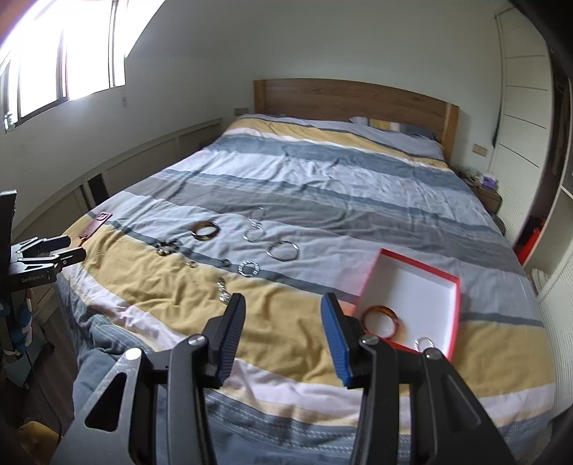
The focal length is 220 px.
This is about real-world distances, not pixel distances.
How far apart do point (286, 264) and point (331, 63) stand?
1.869 meters

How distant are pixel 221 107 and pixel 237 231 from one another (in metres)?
2.083

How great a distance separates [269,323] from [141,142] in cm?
168.1

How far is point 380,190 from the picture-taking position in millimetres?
791

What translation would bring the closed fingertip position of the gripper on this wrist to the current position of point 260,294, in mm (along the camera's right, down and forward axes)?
(-45, 66, 281)

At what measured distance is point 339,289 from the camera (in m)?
0.424

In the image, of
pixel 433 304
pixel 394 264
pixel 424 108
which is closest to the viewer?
pixel 433 304

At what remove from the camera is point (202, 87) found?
1.653m

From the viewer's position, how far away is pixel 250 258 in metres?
0.491

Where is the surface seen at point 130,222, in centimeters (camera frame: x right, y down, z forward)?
(-50.4, -5.9, 59.6)

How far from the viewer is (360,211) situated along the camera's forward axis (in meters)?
0.659

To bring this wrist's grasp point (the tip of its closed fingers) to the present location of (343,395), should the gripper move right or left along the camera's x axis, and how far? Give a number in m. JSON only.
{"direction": "right", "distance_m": 0.086}

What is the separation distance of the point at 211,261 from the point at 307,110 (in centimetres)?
175.4

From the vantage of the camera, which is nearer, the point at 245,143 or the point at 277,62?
the point at 245,143

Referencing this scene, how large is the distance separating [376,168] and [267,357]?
1.021m

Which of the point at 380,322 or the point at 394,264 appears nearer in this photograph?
the point at 380,322

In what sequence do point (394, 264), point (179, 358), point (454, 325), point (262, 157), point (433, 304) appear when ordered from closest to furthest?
point (179, 358), point (454, 325), point (433, 304), point (394, 264), point (262, 157)

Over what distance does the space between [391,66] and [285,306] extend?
78.31 inches

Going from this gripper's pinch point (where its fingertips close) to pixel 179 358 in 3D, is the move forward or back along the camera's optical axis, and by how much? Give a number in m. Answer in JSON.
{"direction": "back", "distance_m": 0.066}

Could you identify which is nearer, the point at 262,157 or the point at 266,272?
the point at 266,272

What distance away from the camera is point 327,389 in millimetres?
266

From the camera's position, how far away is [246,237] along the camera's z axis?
0.550m

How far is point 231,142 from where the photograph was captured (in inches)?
52.65

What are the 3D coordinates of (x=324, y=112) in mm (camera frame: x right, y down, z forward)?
(353, -1121, 1661)

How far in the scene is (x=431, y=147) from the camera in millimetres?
1255

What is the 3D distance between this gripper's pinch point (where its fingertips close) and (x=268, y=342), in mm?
240

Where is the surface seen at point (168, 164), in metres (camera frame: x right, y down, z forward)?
(-1.006, -0.668, 1.645)
